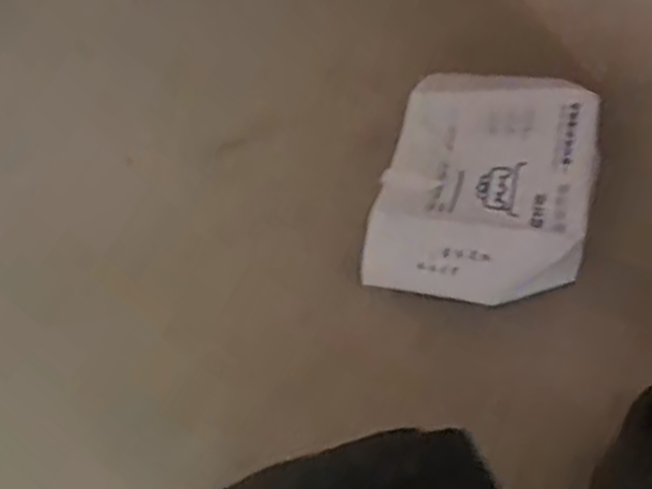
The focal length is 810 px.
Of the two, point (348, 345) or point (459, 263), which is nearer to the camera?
point (459, 263)

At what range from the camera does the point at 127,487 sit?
1518 millimetres

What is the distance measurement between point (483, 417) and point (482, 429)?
25 mm

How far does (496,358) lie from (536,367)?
0.223 ft

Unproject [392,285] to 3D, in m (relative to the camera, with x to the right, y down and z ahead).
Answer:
(0.110, 0.067, 1.335)

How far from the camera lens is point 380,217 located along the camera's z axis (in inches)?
51.90

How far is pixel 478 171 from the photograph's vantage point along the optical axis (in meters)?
1.374

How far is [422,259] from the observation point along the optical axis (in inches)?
51.19

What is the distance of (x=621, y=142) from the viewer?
141.5 centimetres

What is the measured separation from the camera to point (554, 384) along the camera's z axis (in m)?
1.345

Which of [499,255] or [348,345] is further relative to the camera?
[348,345]

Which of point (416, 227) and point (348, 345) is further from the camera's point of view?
point (348, 345)

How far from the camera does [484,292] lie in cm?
128.5

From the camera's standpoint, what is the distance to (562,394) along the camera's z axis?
53.21 inches

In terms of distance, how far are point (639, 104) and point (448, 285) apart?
1.446 feet

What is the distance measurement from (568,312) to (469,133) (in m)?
0.341

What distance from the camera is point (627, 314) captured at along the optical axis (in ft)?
4.589

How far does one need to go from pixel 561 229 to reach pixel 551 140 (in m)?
0.168

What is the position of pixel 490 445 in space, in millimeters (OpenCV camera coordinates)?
(280, 341, 1378)

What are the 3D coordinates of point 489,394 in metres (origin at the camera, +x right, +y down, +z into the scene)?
(0.278, 0.255, 1.375)

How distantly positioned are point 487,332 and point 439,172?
0.285 m
